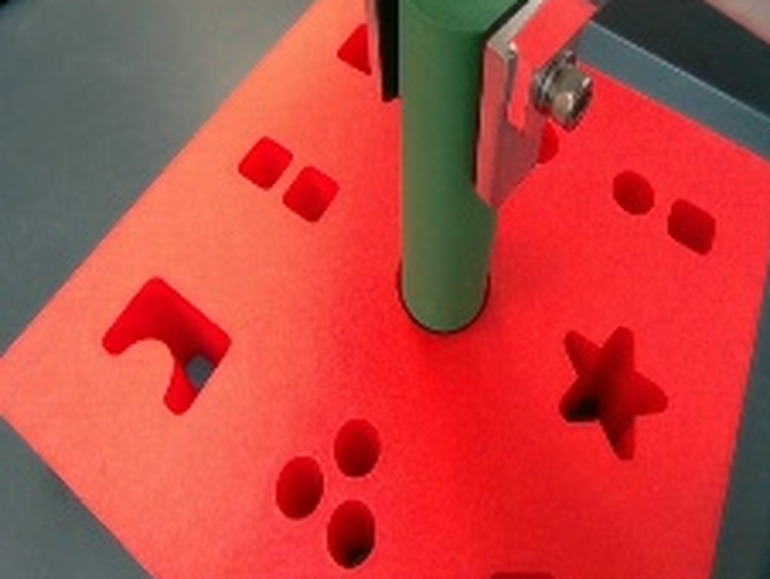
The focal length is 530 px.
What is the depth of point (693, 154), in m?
0.235
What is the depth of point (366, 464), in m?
0.193
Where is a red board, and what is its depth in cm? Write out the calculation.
Pixel: (587, 485)
Edges: (103, 245), (728, 480)
Apparent span = √((728 - 103)² + (480 - 245)²) = 668 px
True span ≈ 23.4 cm
Distance from the camera = focal length × true span / apparent span = 530 × 23.4 / 668 = 18.6 cm
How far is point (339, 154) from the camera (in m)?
0.230
